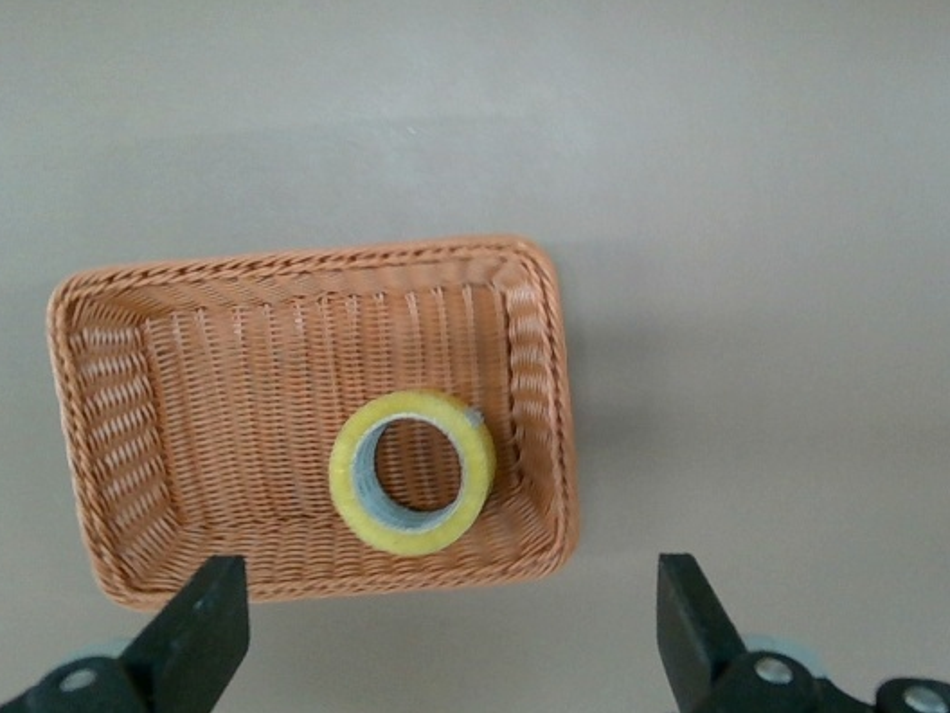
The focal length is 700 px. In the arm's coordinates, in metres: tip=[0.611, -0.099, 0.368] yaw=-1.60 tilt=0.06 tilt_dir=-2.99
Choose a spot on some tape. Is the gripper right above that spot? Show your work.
Tape: pixel (412, 474)
Where the gripper would land: (479, 317)
Gap right in the picture: about -0.053 m
Gap up in the picture: about -0.122 m
Picture right, in the arm's axes = (cos(yaw), sin(yaw)) = (cos(-1.60), sin(-1.60)) = (-0.029, -1.000)
Picture up, in the arm's axes = (-sin(yaw), cos(yaw)) = (1.000, -0.029)
Move = gap right * picture right + gap up * picture up = -0.053 * (-0.029, -1.000) + (-0.122) * (1.000, -0.029) = (-0.120, 0.057) m
Target = tip + move = (0.611, -0.099) + (-0.120, 0.057) = (0.491, -0.042) m
Distance to move = sqrt((-0.120)^2 + 0.057^2) = 0.133 m
Lined up (within 0.02 m)? 0.133 >= 0.02, so no
